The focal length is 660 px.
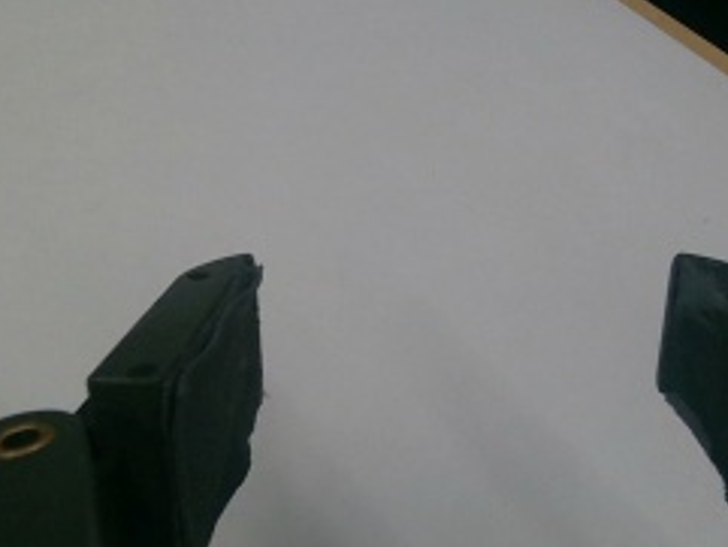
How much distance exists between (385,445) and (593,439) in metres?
0.059

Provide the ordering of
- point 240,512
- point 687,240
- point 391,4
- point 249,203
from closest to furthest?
point 240,512, point 249,203, point 687,240, point 391,4

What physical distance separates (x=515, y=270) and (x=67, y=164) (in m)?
0.136

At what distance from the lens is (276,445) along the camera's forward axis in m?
0.149

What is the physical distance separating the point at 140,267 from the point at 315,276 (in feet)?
0.151

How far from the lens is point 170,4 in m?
0.258

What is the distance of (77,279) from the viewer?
16.5 cm

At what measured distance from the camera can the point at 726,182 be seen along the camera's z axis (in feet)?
0.939

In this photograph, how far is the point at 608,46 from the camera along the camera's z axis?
1.156 ft

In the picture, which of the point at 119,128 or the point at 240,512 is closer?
the point at 240,512

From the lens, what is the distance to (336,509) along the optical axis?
5.64 inches

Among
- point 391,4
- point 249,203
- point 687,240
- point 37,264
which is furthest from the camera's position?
point 391,4

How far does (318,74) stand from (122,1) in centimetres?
7.8

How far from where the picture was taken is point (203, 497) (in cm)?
7.4

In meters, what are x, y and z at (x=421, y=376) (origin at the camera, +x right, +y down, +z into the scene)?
(0.015, 0.027, 0.172)

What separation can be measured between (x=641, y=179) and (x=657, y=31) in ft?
0.579

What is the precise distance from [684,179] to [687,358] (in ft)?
0.699

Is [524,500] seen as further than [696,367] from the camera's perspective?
Yes

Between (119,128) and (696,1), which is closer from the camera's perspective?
(119,128)

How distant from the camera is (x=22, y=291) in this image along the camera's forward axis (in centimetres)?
15.9

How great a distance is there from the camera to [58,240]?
0.560ft

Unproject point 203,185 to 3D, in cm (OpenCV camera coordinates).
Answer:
(-4.7, -2.6, 19.8)

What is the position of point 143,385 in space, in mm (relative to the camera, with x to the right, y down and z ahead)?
(-21, 11, 65)
